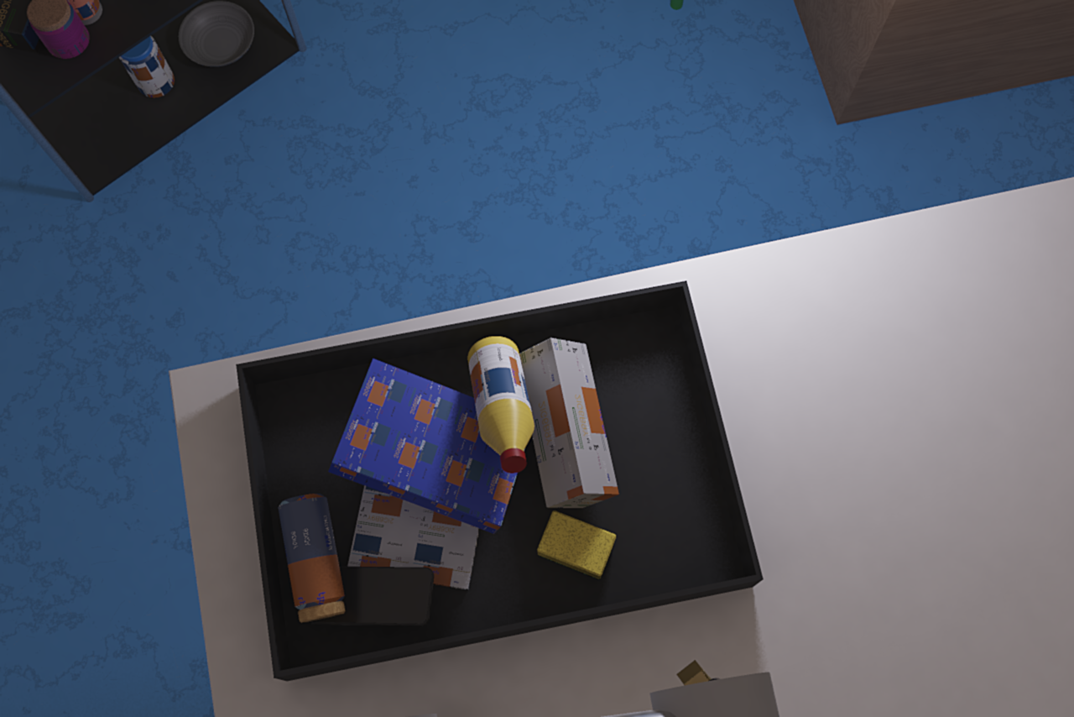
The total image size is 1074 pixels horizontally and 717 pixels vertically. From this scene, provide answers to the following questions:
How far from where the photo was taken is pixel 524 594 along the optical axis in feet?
4.859

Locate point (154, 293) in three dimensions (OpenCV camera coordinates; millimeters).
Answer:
(-772, -131, 2348)

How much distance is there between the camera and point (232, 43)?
2.518m

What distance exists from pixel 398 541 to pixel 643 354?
0.412 metres

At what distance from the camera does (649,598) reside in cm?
140.8

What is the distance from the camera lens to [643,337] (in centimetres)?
158.9

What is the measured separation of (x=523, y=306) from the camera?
63.30 inches

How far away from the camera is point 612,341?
1.588 meters

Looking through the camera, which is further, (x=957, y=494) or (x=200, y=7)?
(x=200, y=7)

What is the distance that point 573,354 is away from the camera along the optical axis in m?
1.513

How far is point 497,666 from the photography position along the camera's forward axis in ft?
4.778

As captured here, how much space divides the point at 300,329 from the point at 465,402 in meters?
0.932

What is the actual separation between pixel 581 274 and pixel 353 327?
1.546 feet

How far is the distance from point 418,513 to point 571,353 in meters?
0.288

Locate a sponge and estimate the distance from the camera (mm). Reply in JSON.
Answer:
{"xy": [576, 545], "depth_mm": 1464}

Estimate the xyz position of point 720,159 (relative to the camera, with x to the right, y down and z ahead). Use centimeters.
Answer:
(38.4, -41.8, 243.5)

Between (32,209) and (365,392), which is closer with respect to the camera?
(365,392)

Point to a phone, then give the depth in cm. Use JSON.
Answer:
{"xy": [384, 597], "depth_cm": 144.7}

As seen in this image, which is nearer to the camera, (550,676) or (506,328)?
(550,676)
